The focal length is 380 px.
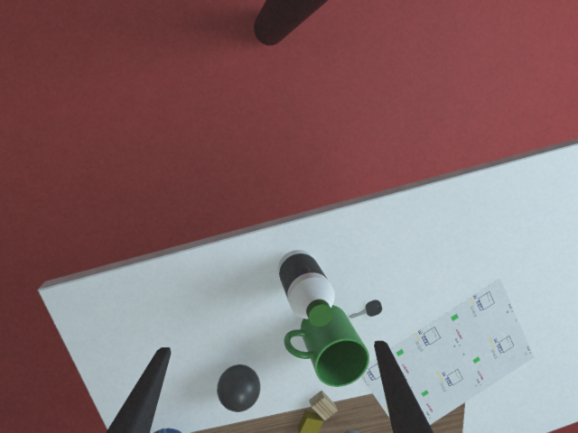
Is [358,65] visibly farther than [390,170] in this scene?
No

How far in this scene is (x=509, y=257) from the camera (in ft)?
2.135

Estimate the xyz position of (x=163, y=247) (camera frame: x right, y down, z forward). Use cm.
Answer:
(-40.0, 10.0, 120.8)

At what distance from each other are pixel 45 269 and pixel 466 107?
1.442 meters

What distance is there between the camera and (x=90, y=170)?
43.33 inches

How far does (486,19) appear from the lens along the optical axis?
1.190 metres

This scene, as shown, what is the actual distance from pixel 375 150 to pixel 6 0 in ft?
3.559

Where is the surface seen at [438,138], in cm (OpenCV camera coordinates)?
(50.5, -26.4, 127.8)

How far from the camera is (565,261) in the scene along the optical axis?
67.7cm

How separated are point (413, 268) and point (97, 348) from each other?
50.0 centimetres

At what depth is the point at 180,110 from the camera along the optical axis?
1.099 metres

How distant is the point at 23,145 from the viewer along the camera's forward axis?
104.9cm

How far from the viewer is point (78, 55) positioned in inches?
39.80

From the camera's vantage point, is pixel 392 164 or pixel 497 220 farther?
pixel 392 164

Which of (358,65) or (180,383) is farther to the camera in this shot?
(358,65)

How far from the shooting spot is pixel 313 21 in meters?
1.097

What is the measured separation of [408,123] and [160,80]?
779mm
